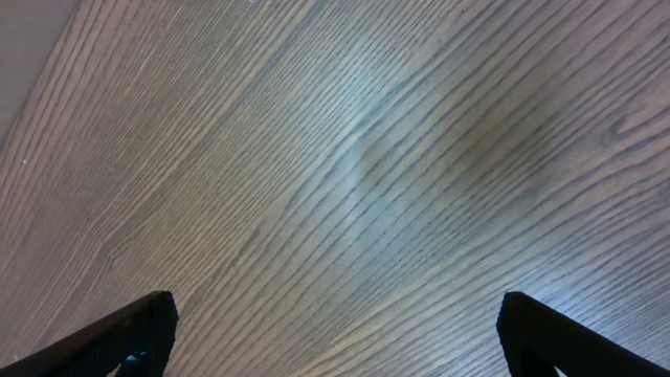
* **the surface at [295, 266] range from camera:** 0.298 m.
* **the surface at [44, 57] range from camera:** 0.319 m.
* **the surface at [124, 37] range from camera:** 0.296 m.
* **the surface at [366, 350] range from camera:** 0.297 m.
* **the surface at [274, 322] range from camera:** 0.315 m.
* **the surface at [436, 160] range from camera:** 0.250 m.
